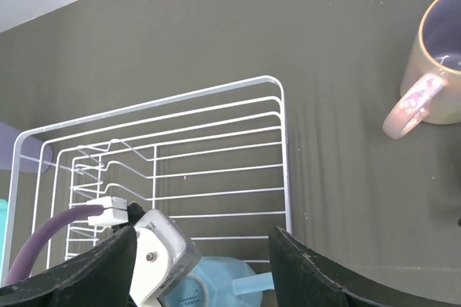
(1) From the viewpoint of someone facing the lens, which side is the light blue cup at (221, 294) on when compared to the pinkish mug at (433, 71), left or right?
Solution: right
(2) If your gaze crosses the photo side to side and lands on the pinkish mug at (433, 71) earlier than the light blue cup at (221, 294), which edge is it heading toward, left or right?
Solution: left
